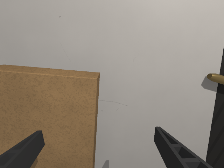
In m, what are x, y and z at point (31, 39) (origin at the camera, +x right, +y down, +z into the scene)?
(-0.098, -0.054, 0.135)

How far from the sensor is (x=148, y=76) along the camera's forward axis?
0.15 meters

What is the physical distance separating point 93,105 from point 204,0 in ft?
0.57

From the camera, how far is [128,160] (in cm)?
19.4

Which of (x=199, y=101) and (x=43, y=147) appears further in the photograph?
(x=199, y=101)

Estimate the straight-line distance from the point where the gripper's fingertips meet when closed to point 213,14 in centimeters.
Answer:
18.7

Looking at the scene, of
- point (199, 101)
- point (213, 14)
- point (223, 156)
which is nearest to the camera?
point (213, 14)

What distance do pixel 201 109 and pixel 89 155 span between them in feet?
0.58

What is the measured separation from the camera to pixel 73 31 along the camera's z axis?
0.437ft

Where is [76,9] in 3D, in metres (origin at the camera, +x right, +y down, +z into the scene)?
(-0.041, -0.085, 0.127)

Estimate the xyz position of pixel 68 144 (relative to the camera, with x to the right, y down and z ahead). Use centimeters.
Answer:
(-5.4, 7.6, 14.0)

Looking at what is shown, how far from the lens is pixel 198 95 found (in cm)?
16.0

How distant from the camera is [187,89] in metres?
0.16

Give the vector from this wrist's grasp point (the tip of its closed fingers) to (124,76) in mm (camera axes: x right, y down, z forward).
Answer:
(28, -59, 47)

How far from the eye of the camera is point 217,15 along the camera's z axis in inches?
5.15

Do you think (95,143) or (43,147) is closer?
(43,147)

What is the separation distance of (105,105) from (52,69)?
85mm

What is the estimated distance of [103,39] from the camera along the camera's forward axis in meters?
0.14

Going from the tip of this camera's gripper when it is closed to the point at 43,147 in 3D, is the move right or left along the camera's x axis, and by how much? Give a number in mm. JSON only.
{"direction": "left", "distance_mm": 76}

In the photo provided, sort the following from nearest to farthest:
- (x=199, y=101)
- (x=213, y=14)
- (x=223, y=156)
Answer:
1. (x=213, y=14)
2. (x=199, y=101)
3. (x=223, y=156)

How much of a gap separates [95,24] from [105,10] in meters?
0.02

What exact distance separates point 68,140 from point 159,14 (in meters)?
0.19

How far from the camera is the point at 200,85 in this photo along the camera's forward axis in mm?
156

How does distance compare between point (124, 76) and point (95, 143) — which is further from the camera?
point (95, 143)

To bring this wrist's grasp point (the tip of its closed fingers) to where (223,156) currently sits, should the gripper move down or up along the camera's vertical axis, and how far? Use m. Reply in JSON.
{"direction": "down", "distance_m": 0.079}

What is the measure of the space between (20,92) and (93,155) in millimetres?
116

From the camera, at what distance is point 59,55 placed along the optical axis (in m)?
0.14
